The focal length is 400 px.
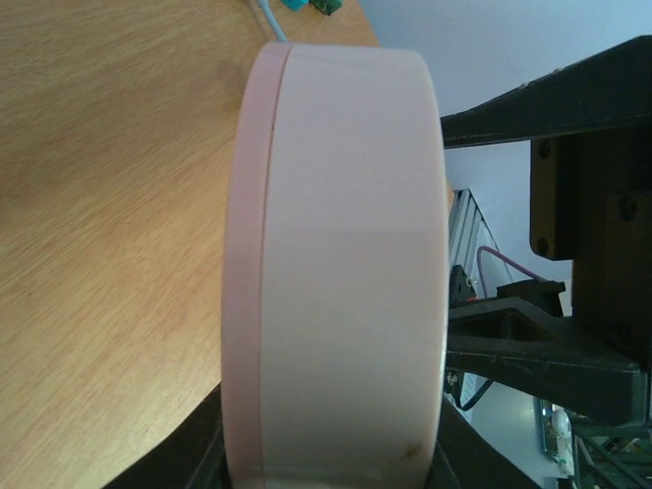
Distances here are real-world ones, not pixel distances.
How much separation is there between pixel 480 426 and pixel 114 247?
52.8cm

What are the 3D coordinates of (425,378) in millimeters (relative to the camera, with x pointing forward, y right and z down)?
(60, 16, 21)

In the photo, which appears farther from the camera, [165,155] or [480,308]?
[165,155]

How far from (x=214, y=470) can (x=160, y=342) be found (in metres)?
0.195

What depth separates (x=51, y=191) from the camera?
0.210m

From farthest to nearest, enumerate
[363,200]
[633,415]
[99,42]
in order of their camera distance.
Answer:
[99,42] > [633,415] > [363,200]

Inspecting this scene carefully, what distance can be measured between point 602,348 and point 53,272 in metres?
0.241

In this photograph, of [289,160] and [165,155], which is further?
[165,155]

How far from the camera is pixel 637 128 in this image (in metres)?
0.121

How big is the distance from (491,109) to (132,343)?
0.213 metres

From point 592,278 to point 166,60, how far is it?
296mm

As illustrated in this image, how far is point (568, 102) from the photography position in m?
0.111

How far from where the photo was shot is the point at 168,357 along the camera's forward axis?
0.781ft

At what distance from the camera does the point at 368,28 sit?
590mm

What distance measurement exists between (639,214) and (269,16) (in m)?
0.361

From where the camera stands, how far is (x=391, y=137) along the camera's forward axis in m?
0.065

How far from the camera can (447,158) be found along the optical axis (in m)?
0.743

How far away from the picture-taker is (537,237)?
0.538 ft

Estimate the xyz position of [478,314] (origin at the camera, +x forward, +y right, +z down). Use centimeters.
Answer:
(15.9, 6.2, 2.9)

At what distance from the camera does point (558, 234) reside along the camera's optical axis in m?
0.152

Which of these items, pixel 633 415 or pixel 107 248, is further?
pixel 107 248

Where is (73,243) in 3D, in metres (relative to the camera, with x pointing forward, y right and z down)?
(0.213, -0.134, 0.001)

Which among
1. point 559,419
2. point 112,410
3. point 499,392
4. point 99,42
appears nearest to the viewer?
point 112,410
